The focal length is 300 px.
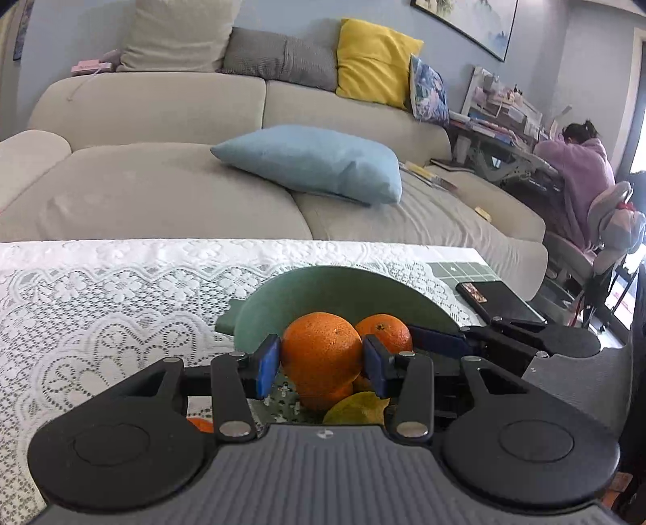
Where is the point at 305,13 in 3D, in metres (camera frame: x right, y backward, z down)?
(-0.088, -0.968, -1.133)

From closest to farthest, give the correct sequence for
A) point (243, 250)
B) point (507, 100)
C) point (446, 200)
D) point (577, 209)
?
1. point (243, 250)
2. point (446, 200)
3. point (577, 209)
4. point (507, 100)

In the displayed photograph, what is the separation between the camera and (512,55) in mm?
1325

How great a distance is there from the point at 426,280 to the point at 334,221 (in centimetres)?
23.6

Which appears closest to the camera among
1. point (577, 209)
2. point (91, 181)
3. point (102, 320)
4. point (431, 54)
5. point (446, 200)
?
point (102, 320)

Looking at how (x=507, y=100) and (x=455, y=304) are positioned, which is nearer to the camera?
(x=455, y=304)

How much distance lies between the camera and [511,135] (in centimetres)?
107.1

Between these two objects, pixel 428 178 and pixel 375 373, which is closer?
pixel 375 373

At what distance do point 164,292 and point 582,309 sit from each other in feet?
5.857

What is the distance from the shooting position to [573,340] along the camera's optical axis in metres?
0.135

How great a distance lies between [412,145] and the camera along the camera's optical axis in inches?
51.96

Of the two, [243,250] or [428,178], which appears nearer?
[243,250]

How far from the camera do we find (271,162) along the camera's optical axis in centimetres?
64.4

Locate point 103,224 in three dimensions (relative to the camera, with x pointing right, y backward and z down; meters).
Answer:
(-0.372, -0.404, -0.078)

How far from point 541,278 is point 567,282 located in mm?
790

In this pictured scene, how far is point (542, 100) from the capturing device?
5.221 feet

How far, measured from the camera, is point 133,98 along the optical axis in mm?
794

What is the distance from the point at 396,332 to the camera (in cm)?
19.5

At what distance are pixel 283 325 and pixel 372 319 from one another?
99 mm

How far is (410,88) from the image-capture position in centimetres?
120.4

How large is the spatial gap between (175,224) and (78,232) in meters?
0.180

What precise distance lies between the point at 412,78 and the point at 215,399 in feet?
4.988

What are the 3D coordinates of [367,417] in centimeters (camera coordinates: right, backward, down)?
(2.8, -18.3, 9.8)
